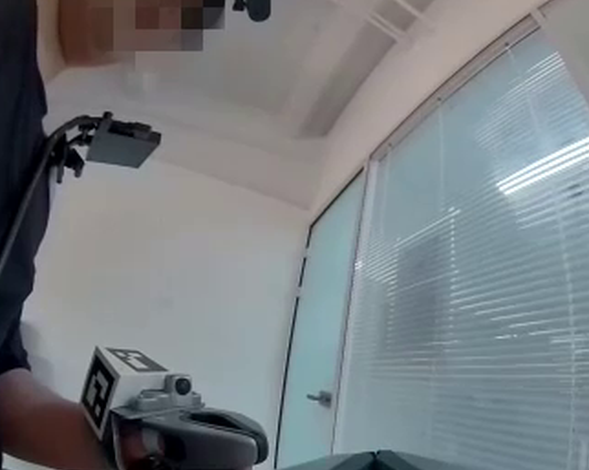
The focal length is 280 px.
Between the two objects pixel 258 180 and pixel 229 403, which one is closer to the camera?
pixel 229 403

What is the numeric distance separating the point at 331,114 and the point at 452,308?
2.29m

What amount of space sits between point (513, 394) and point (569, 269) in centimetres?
26.9

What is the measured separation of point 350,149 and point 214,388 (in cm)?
174.6

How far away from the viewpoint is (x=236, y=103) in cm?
252.6

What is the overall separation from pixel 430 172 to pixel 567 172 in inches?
19.87

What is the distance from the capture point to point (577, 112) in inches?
16.61

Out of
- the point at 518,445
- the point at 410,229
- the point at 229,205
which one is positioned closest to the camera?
the point at 518,445

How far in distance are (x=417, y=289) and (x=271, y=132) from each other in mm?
2194

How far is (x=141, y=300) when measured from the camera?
1.77 metres

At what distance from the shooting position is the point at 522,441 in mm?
286

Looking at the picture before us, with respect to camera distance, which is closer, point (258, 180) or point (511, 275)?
point (511, 275)

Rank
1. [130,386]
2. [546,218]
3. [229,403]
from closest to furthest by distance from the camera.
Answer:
[130,386], [546,218], [229,403]

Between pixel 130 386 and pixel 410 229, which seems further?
pixel 410 229

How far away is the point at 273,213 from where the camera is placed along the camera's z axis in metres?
2.22

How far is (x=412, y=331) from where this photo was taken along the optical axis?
702mm

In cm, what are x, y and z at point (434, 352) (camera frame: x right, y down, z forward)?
(34.8, 28.8, 59.4)

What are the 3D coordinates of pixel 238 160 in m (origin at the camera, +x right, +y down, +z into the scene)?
(-0.453, -0.604, 2.380)

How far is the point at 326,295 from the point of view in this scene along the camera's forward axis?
141.2cm

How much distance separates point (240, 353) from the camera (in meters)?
1.73

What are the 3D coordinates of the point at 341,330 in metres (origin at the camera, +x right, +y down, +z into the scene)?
(0.179, 0.381, 1.072)

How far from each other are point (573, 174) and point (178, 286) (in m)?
2.02

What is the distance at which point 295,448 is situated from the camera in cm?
118.9
